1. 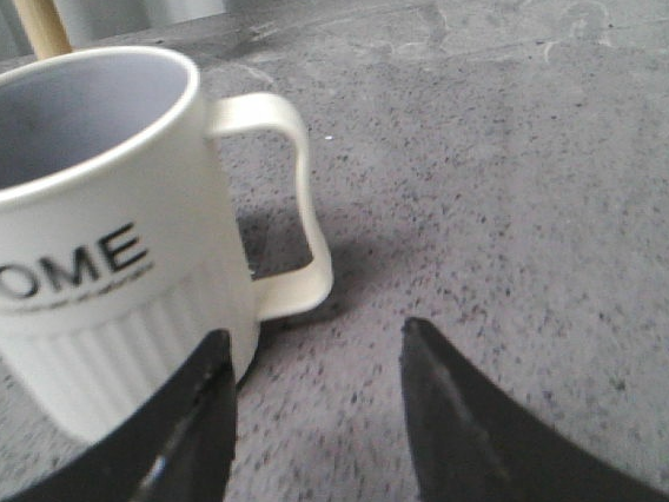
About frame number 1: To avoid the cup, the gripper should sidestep right.
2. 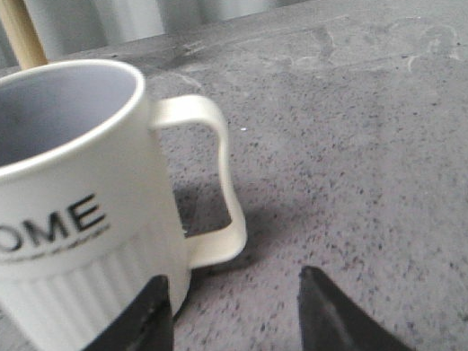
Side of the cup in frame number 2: left.
